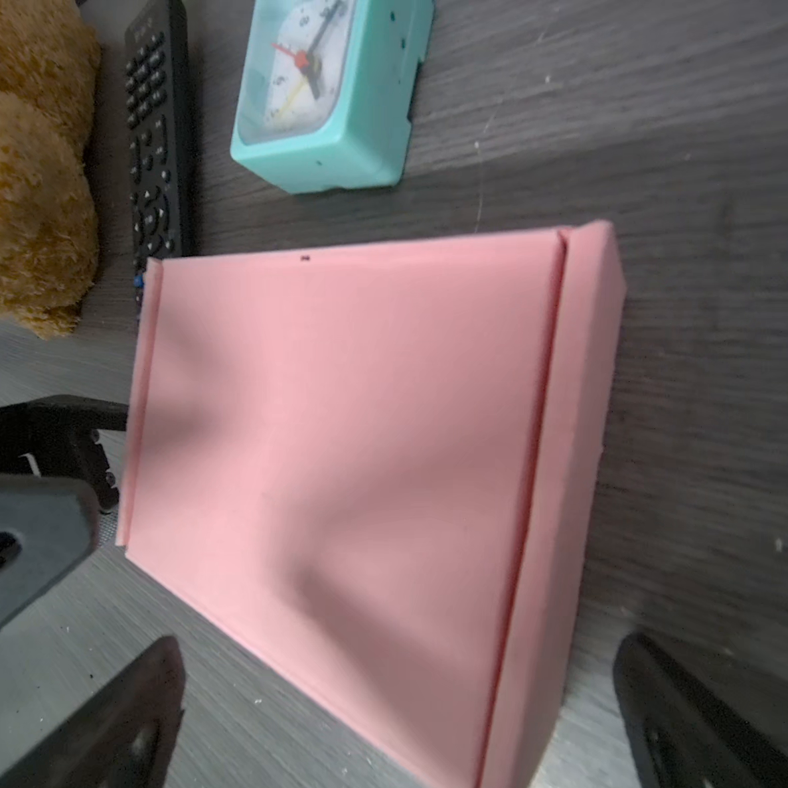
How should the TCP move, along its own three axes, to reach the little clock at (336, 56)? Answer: 1.8 cm to the left, 11.4 cm up, 10.4 cm forward
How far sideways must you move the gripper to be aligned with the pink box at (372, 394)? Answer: 0.6 cm to the left
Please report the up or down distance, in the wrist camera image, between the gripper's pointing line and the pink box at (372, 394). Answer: 4.0 cm up
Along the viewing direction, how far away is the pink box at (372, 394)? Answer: 10.9 cm
